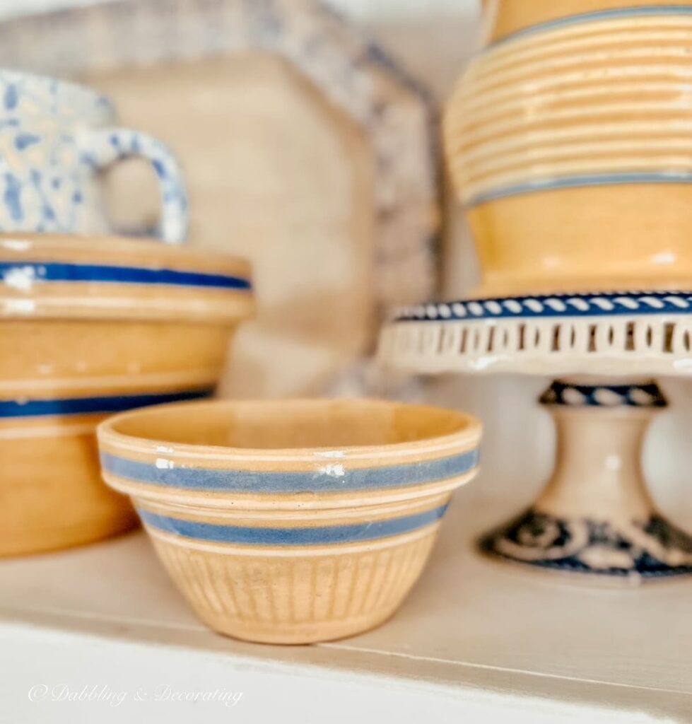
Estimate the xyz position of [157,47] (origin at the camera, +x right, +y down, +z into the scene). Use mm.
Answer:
(-151, -253, 558)

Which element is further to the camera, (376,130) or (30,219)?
(376,130)

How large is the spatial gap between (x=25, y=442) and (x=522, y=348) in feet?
0.79

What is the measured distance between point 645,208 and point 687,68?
6cm

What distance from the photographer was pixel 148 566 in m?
0.36

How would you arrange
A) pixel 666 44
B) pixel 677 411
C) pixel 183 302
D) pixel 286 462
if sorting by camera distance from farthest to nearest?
pixel 677 411
pixel 183 302
pixel 666 44
pixel 286 462

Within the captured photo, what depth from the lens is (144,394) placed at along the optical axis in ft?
1.22

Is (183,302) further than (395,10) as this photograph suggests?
No

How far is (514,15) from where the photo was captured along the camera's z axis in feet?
1.14

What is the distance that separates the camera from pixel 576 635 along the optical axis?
10.8 inches

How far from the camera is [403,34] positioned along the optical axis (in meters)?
0.54

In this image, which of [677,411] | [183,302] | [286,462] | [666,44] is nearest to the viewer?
[286,462]

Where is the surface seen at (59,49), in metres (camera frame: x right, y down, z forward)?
(-0.24, -0.26, 0.59)

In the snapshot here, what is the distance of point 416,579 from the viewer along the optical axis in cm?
30

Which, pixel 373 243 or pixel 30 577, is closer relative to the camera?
pixel 30 577

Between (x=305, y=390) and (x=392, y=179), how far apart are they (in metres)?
0.17

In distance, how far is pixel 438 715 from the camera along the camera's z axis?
23 centimetres

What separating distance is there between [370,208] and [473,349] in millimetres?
259

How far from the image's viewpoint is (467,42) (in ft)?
1.72

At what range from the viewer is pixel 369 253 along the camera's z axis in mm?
525

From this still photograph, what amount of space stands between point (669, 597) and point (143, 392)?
0.28 m

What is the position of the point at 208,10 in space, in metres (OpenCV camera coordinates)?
(-0.11, -0.27, 0.54)

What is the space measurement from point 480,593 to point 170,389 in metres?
0.19
